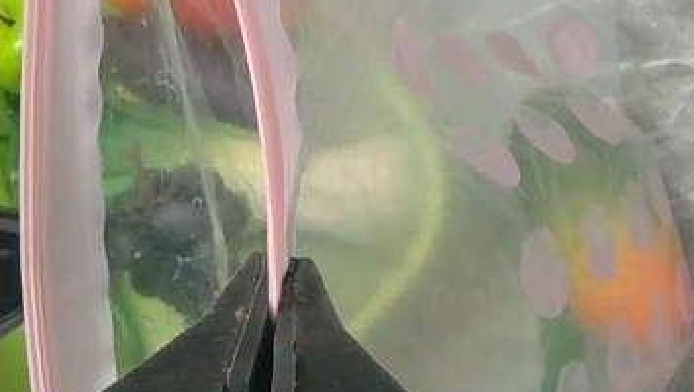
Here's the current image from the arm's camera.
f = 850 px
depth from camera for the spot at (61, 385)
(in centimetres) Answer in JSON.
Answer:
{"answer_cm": 14.5}
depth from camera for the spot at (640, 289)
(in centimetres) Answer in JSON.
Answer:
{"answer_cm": 36.2}
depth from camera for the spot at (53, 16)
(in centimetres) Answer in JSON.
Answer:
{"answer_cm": 14.1}
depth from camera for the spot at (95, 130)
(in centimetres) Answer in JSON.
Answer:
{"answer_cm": 15.1}
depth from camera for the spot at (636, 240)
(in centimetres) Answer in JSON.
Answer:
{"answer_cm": 37.3}
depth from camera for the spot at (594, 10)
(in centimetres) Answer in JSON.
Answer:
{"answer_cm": 44.6}
